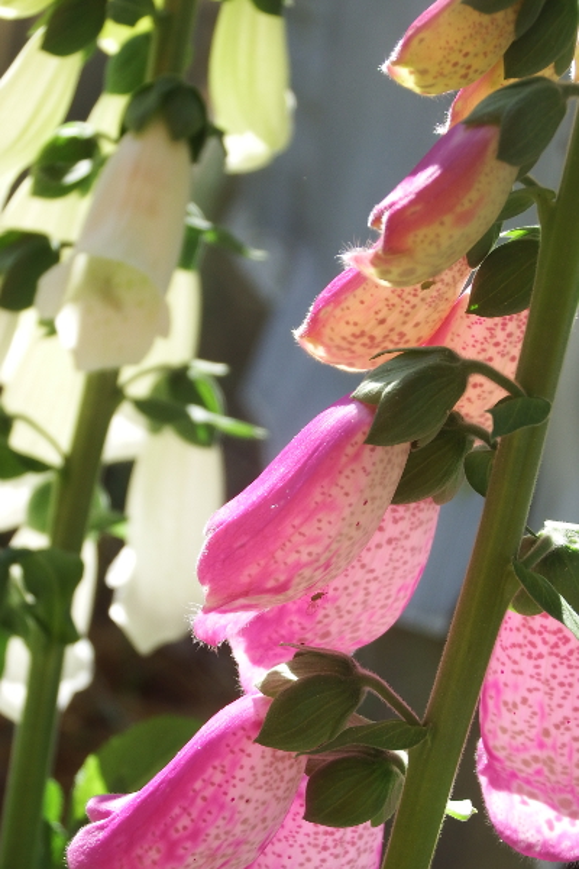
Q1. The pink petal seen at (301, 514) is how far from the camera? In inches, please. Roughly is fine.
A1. 8 inches

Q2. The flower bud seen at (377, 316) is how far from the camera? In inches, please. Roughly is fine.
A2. 9 inches

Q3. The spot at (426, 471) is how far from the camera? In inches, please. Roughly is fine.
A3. 9 inches

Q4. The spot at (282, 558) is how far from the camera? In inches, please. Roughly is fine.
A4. 8 inches

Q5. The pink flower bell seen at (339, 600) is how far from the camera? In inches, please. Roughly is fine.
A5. 10 inches

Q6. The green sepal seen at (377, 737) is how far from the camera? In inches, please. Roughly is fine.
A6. 9 inches

